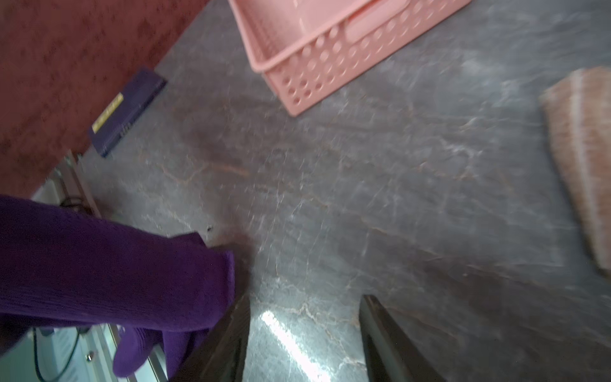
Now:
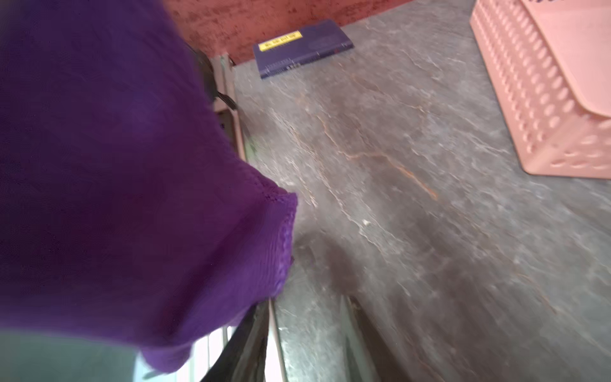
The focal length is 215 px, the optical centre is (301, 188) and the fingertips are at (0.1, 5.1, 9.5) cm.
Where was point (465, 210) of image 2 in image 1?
[267, 171]
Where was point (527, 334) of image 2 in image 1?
[314, 234]
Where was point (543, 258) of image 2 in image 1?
[315, 173]
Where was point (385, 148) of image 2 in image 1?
[209, 157]
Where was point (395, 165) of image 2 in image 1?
[217, 166]
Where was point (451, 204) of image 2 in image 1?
[258, 172]
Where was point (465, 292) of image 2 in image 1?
[277, 233]
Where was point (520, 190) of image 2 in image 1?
[295, 131]
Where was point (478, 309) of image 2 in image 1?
[286, 239]
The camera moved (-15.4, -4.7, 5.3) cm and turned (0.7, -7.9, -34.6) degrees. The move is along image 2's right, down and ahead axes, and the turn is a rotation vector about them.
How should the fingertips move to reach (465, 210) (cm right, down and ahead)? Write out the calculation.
Match in image 1: (267, 171)
Lens distortion: small
Without the rotation = (267, 171) rotated by (-0.7, 7.9, 34.6) degrees = (310, 166)
Disparity in x = 310 − 465 = -155 px
Pixels from centre = 310 − 301 = 9 px
Depth = (focal length × move right − pixels from centre × move ahead) ÷ disparity = (215 × (-15.4) − 9 × 5.3) ÷ (-155) = (-3311 − 47.7) ÷ (-155) = -3358.7 ÷ (-155) = 21.7 cm
Right of the camera = (x − centre x) × depth ÷ focal length = (465 − 301) × 21.7 ÷ 215 = 16.6 cm
Down from the camera = (y − centre y) × depth ÷ focal length = (210 − 188) × 21.7 ÷ 215 = 2.2 cm
Offset = (right, down, depth) − fingertips = (16.6, 2.2, 21.7) − (0.1, 5.1, 9.5) = (16.5, -2.9, 12.2) cm
Between the fingers? no
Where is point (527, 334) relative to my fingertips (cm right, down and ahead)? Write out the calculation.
Match in image 1: (314, 234)
Lens distortion: small
Without the rotation = (314, 234) rotated by (-0.7, 7.9, 34.6) degrees = (313, 245)
Disparity in x = 313 − 527 = -214 px
Pixels from centre = 313 − 301 = 12 px
Depth = (focal length × move right − pixels from centre × move ahead) ÷ disparity = (215 × (-15.4) − 12 × 5.3) ÷ (-214) = (-3311 − 63.6) ÷ (-214) = -3374.6 ÷ (-214) = 15.8 cm
Right of the camera ≈ 16.7 cm
Down from the camera ≈ 10.1 cm
Offset = (right, down, depth) − fingertips = (16.7, 10.1, 15.8) − (0.1, 5.1, 9.5) = (16.6, 5.0, 6.3) cm
Between the fingers? no
